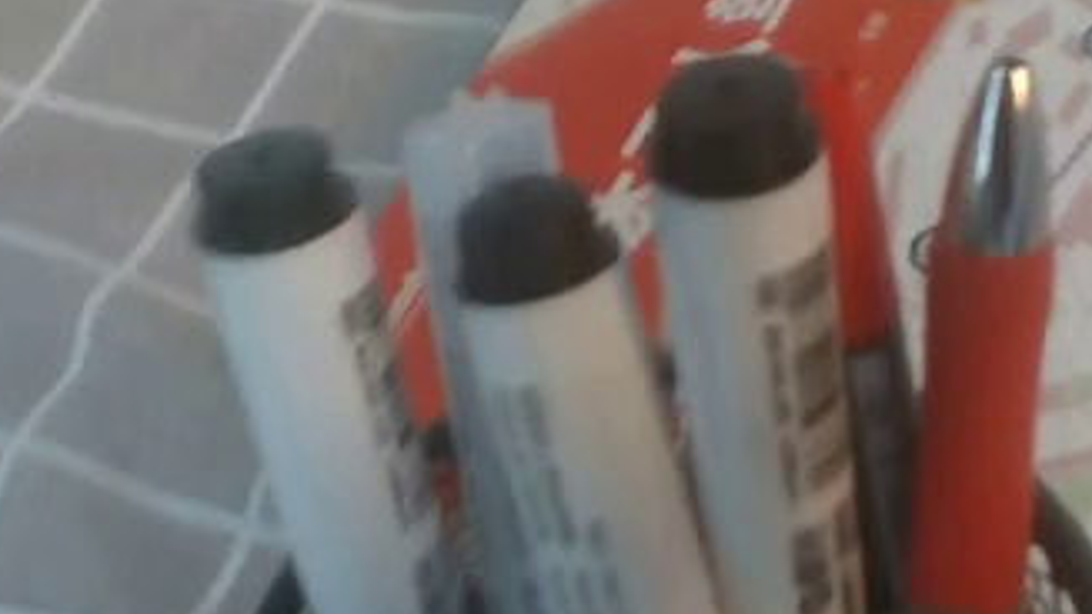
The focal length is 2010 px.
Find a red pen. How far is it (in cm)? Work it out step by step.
Pixel: (976, 398)
Endpoints: (926, 341), (1042, 347)
Size in pixels = sqrt((1042 - 926)^2 + (347 - 341)^2) = 116 px
Physical size ≈ 1.1 cm
Depth = focal length * physical size / size in pixels = 2010 * 1.1 / 116 = 19.1 cm
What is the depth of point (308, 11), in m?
0.416
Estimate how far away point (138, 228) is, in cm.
38.8
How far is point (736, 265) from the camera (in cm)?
17.8
